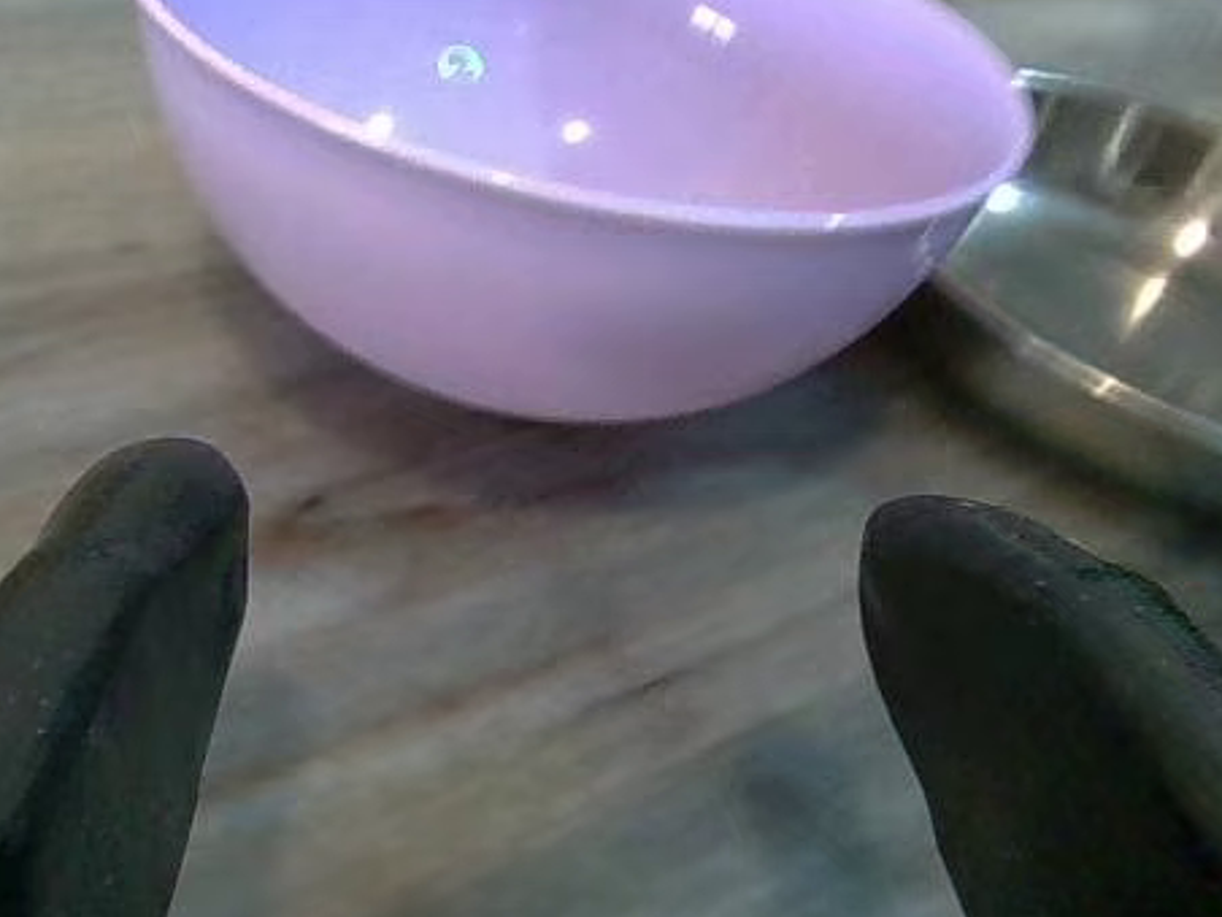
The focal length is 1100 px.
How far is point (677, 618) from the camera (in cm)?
15.8
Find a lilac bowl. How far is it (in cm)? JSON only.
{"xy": [582, 142], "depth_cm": 23.2}
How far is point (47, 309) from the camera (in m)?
0.187
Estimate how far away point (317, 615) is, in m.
0.147
